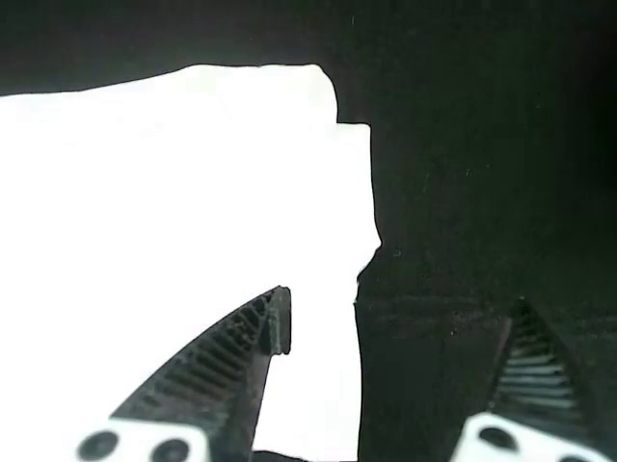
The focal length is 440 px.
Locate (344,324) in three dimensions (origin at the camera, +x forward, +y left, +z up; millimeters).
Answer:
(187, -18, -43)

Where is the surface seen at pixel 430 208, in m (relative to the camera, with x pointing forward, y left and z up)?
(0.175, -0.051, 0.007)

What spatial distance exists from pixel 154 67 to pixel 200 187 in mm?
51

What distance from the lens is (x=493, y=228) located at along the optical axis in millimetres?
174

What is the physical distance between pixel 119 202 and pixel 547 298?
18.2cm

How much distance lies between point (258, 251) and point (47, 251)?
0.096 m

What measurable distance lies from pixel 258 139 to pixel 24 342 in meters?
0.149

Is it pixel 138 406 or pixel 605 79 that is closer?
pixel 138 406

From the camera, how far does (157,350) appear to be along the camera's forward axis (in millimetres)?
202

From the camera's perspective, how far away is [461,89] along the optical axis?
165 mm

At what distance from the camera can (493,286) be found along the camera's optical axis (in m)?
0.177

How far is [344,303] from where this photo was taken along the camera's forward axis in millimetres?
186

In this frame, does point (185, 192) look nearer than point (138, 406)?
No

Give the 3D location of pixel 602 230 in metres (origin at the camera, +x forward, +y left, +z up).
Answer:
(0.169, -0.115, -0.002)

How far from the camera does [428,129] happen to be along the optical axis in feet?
0.556

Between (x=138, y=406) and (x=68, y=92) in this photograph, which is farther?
(x=68, y=92)

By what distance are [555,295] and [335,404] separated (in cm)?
10.2

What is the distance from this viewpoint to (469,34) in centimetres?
16.1

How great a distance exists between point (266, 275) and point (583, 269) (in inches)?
5.00

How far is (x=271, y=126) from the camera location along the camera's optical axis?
6.91 inches

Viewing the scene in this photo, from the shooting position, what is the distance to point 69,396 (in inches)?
8.32
